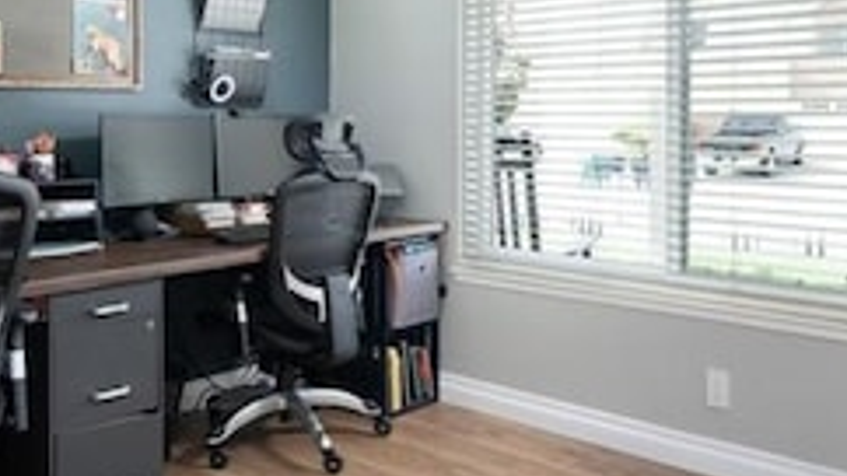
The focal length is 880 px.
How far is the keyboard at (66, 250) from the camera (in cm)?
282.2
